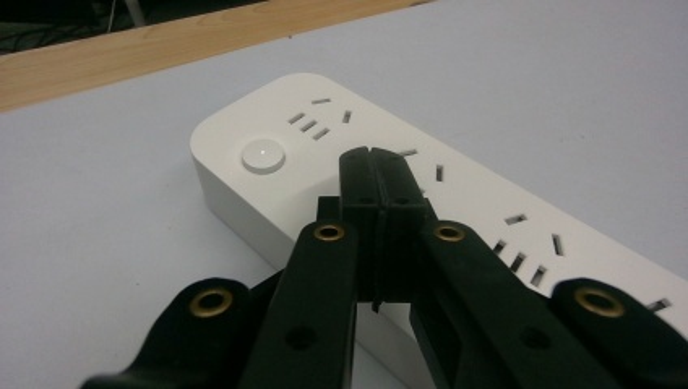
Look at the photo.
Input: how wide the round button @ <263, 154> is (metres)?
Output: I'd say 0.014 metres.
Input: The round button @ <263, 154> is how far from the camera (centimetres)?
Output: It's about 12.0 centimetres away.
